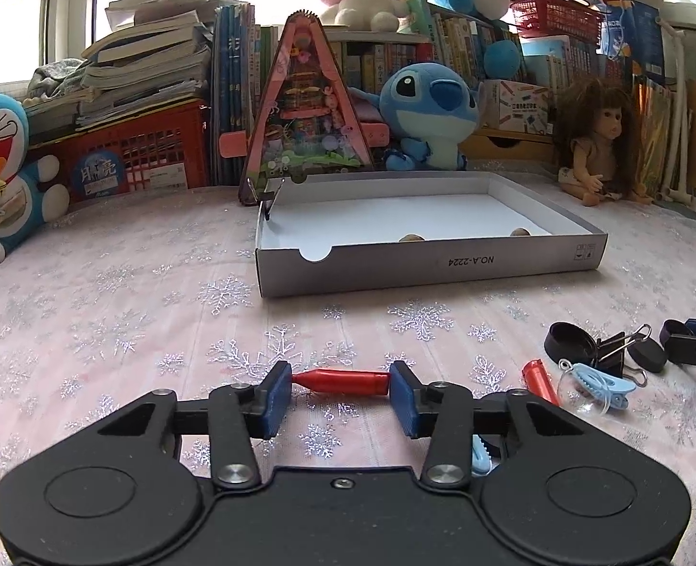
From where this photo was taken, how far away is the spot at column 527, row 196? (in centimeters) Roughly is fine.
Around 38 cm.
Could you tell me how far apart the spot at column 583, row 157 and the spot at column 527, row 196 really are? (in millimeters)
Around 254 mm.
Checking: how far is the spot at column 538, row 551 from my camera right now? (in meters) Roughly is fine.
Around 0.04 m.
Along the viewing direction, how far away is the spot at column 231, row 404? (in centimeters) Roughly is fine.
Around 9 cm.
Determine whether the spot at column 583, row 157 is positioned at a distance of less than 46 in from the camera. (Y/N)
Y.
